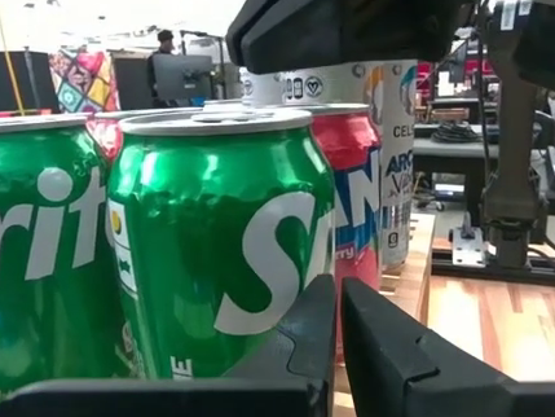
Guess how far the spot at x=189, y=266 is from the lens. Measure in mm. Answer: Roughly 102 millimeters.
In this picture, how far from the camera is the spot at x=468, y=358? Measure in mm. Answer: Somewhere near 61 millimeters.
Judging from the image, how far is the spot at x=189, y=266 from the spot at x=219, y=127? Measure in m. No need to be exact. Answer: Looks like 0.03 meters.
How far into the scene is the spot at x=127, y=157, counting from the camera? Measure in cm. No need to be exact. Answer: It's 11 centimeters away.
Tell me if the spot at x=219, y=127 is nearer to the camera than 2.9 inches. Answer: No.
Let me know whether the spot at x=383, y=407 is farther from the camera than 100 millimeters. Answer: No.
